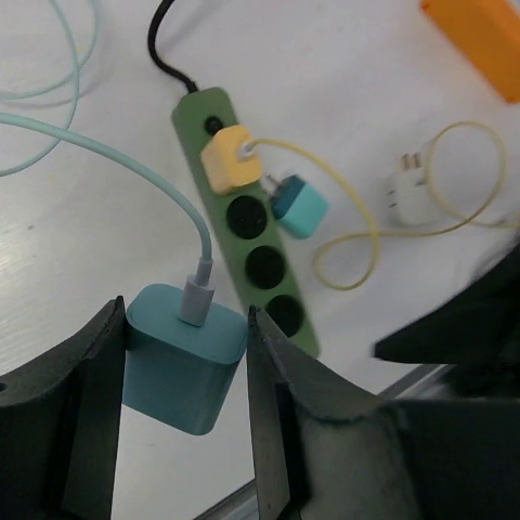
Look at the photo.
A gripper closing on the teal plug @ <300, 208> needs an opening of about four centimetres.
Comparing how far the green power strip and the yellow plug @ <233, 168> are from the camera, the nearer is the yellow plug.
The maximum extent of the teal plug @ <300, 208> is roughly seven centimetres.
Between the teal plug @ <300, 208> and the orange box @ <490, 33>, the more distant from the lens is the orange box.
